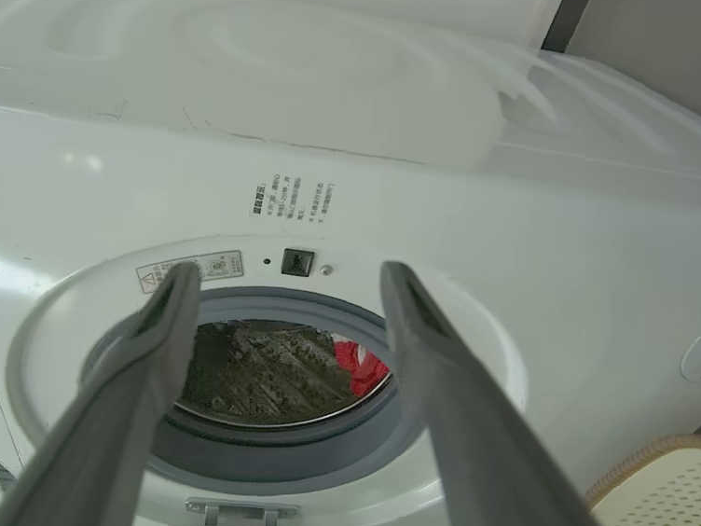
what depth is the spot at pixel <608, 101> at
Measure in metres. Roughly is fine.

0.54m

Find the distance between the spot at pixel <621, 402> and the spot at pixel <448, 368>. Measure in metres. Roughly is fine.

0.47m

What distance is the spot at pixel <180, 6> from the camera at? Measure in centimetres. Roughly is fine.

49cm

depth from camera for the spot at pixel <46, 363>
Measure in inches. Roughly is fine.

15in

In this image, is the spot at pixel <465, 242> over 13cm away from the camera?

yes

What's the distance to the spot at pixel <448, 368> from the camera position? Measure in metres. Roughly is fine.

0.08m

